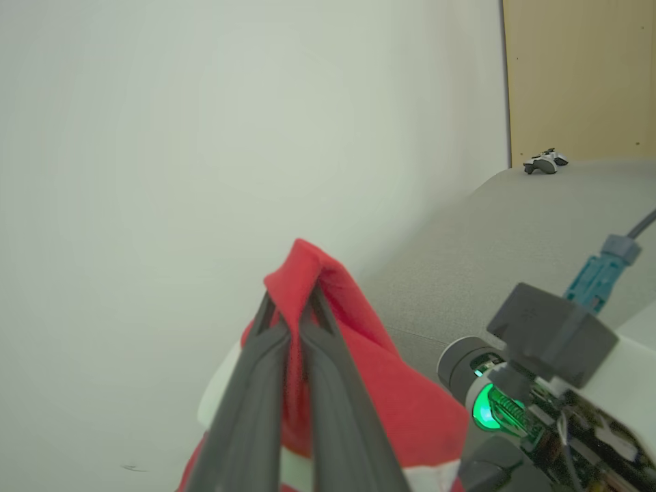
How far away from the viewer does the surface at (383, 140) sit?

117 cm

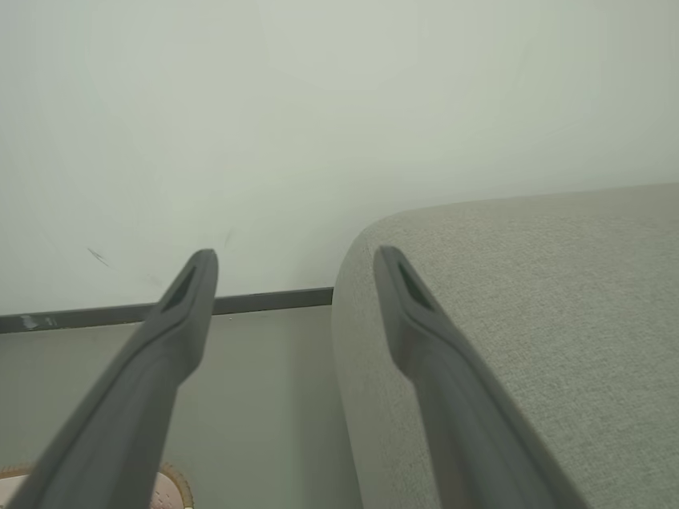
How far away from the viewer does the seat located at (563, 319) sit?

32 cm

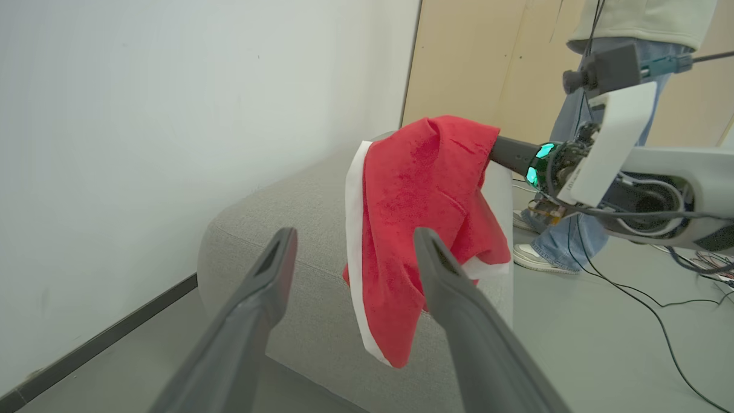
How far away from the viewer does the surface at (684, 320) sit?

78 cm

